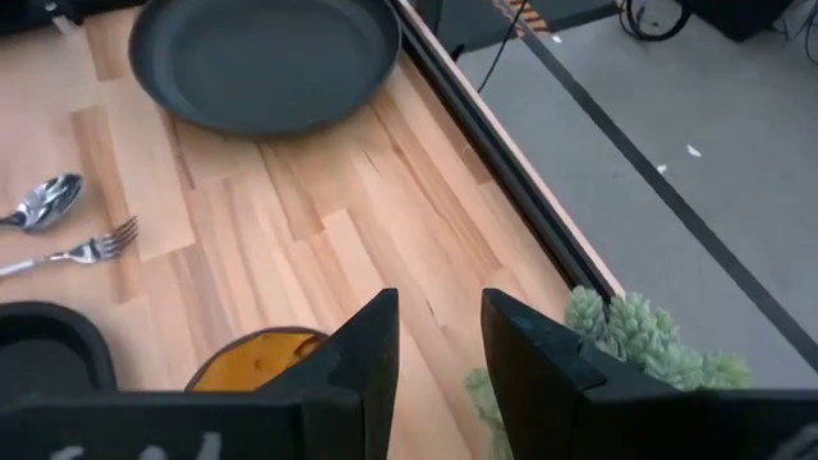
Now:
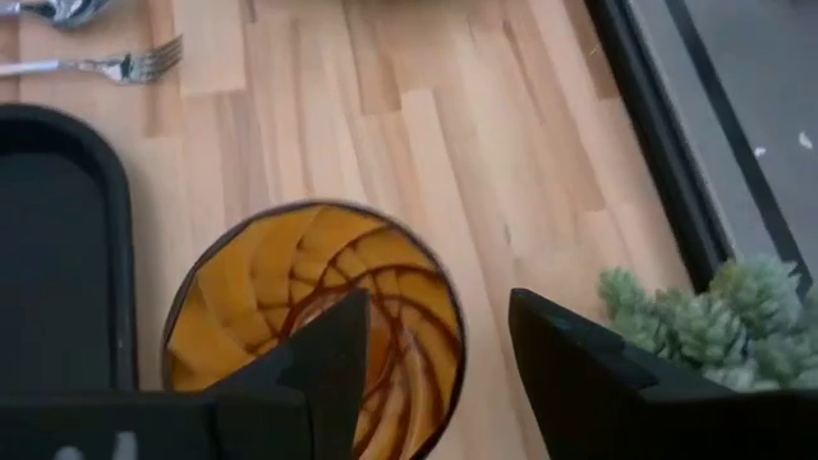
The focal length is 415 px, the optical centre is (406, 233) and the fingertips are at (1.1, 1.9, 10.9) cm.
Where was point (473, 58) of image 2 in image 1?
[374, 177]
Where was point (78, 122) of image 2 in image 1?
[56, 305]
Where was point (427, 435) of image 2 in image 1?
out of view
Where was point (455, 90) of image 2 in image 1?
[365, 204]
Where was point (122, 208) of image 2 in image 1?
[105, 369]
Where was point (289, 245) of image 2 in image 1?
[250, 366]
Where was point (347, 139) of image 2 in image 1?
[285, 264]
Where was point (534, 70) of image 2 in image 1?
[423, 174]
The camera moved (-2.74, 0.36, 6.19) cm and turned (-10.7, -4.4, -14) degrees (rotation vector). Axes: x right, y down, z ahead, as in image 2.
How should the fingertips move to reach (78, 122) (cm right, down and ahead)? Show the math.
Match in image 1: (56, 305)
Lens distortion: small
Corrected for the turn = (56, 305) rotated by (10.7, 4.4, 14) degrees = (109, 148)
Disparity in x = 109 - 78 = 31 px
Pixels from centre = 109 - 406 = -297 px
Depth = (focal length * move right - pixels from centre * move ahead) / disparity = (415 * (-2.74) - (-297) * 6.19) / 31 = (-1137.1 - (-1838.43)) / 31 = 701.33 / 31 = 22.6 cm
Right of the camera ≈ -18.1 cm
Down from the camera ≈ -6.2 cm
Offset = (right, down, depth) - fingertips = (-18.1, -6.2, 22.6) - (1.1, 1.9, 10.9) = (-19.2, -8.1, 11.7) cm
Between the fingers? no
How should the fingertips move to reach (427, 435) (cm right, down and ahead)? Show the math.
Match in image 1: out of view, so can't triangulate
Depth ≈ 12.4 cm
Right of the camera = (x - centre x) * depth / focal length = (427 - 406) * 12.4 / 415 = 0.6 cm
Down from the camera = (y - centre y) * depth / focal length = (435 - 233) * 12.4 / 415 = 6.0 cm
Offset = (right, down, depth) - fingertips = (0.6, 6.0, 12.4) - (1.1, 1.9, 10.9) = (-0.5, 4.1, 1.5) cm
Between the fingers? no
